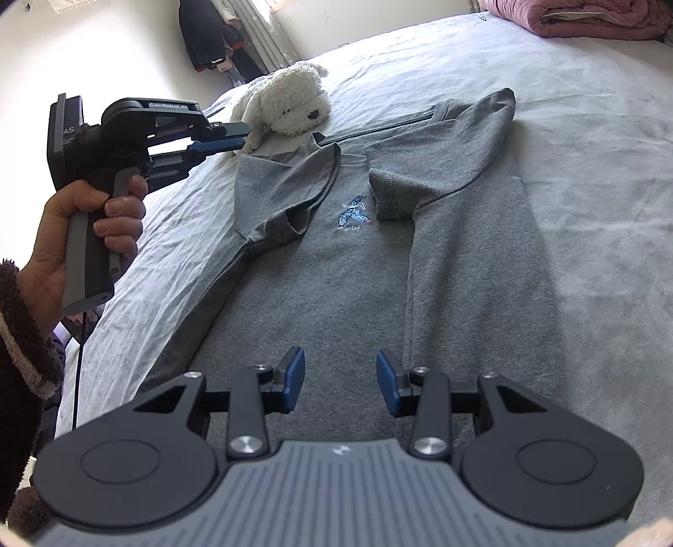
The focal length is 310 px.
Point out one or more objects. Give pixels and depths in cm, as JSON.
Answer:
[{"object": "white plush dog", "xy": [290, 100], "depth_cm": 46.2}, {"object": "grey sweatshirt", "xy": [336, 274], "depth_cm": 24.6}]

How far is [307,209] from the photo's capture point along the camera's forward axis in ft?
0.994

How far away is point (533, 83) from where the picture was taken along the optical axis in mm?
318

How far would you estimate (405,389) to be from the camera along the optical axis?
0.090 meters

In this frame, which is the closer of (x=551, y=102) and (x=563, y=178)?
(x=563, y=178)

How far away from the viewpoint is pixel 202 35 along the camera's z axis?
1.672 meters

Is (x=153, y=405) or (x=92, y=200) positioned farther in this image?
(x=92, y=200)

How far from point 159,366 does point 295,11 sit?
267.2 cm

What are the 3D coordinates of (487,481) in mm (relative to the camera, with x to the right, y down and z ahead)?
(28, 38, 44)

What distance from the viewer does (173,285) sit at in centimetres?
35.5

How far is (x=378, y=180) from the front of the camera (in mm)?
241

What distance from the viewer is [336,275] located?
0.245 meters

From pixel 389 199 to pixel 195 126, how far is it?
0.177 metres

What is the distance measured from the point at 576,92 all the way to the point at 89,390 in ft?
2.519

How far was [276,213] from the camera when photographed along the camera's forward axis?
288 mm

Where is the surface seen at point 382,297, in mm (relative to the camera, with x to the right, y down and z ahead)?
(30, 13, 211)

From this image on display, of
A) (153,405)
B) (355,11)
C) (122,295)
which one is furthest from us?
(355,11)

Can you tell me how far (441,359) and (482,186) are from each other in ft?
0.481
